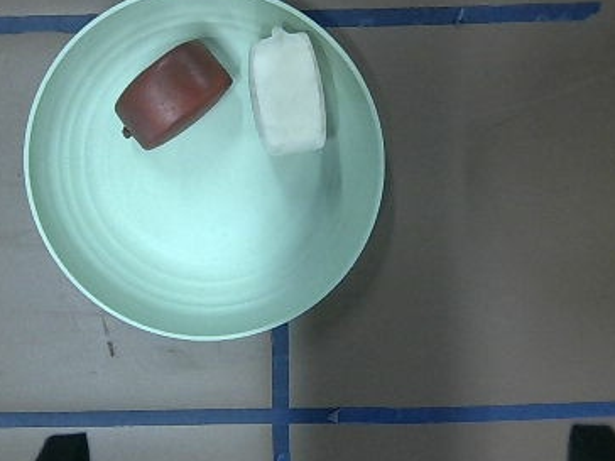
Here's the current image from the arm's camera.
Q1. Would swinging the camera left bring the reddish-brown bun at pixel (174, 95) closer to the middle of the image?
A1. yes

Q2. Sweeping your eyes across the image from left to right, which do you reach first, the cream-white bun at pixel (288, 90) or the reddish-brown bun at pixel (174, 95)?
A2. the reddish-brown bun

